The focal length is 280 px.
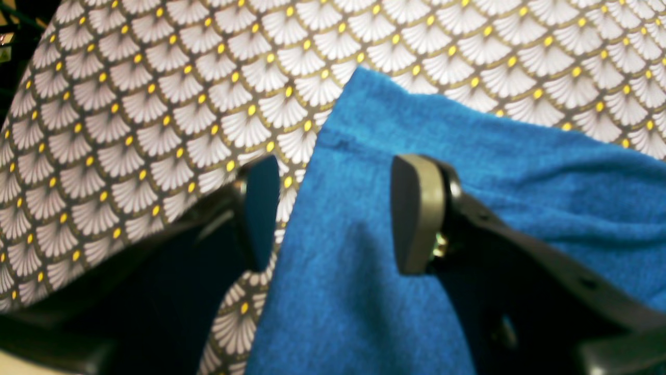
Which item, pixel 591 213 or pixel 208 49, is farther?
pixel 208 49

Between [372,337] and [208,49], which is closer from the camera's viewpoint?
[372,337]

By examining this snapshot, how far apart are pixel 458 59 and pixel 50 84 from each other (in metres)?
0.30

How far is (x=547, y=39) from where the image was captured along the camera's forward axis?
0.19 m

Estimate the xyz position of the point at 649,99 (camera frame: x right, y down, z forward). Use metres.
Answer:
(0.199, -0.058, 0.176)

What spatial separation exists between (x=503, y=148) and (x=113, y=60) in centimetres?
28.0

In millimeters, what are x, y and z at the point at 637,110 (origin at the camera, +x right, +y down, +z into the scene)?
(189, -51, 175)

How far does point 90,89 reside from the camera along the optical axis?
0.666 ft

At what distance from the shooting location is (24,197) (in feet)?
0.62

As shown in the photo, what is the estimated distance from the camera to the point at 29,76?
0.685 feet

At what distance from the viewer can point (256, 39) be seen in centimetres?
20.2

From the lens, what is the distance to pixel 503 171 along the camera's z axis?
17.3 centimetres

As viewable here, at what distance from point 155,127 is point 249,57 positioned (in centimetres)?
8.1

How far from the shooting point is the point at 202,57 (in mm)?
203

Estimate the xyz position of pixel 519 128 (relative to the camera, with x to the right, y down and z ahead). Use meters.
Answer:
(0.113, -0.039, 0.177)

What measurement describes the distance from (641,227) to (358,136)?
0.17m

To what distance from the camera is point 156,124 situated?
0.20 m

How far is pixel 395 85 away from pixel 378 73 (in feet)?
0.05

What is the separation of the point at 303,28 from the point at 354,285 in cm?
17.9

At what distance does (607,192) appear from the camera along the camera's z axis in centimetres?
16.6
